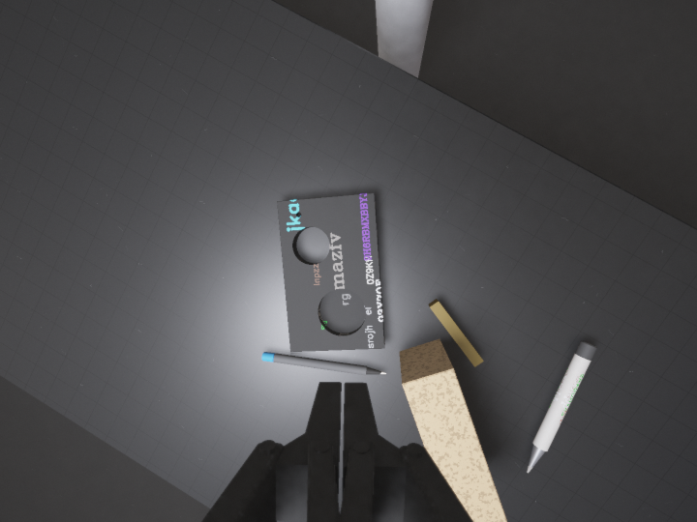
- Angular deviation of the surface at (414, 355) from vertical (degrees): 0
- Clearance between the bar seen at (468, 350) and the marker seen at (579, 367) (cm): 8.0
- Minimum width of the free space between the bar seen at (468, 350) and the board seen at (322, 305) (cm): 4.7
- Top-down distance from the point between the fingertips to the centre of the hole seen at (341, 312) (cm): 3.2
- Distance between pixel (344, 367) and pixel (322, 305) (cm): 6.9
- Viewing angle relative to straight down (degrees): 8
